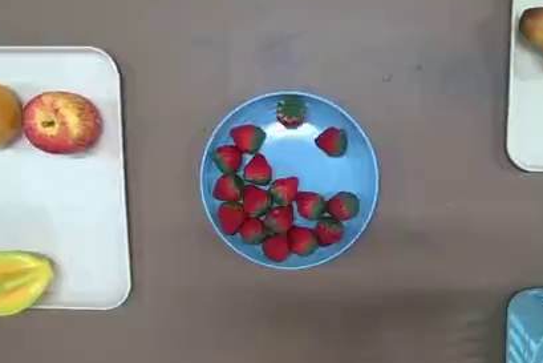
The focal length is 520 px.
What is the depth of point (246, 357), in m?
0.642
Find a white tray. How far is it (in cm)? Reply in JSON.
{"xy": [15, 198], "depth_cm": 61.1}
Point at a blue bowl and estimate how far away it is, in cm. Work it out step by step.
Position in the image: (290, 149)
Opposite edges: (201, 180), (379, 180)
Apparent span = 379 - 201 = 178 px
True span ~ 19.9 cm
Depth = focal length * true span / apparent span = 520 * 19.9 / 178 = 58.1 cm
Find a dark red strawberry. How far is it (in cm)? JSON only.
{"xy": [331, 141], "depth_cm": 56.7}
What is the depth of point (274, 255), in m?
0.582
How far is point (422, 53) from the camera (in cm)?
56.3
